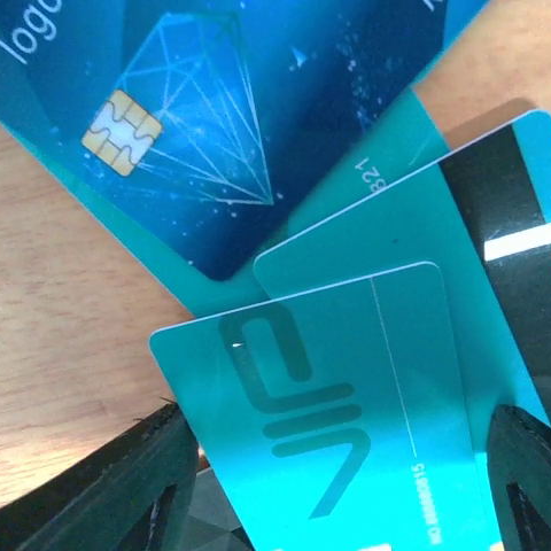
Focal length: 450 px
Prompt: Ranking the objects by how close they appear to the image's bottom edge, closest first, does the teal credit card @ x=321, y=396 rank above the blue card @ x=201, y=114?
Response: yes

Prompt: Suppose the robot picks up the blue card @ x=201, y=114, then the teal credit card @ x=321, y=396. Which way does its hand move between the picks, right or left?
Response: right

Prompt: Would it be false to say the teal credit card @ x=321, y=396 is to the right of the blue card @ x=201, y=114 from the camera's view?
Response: no

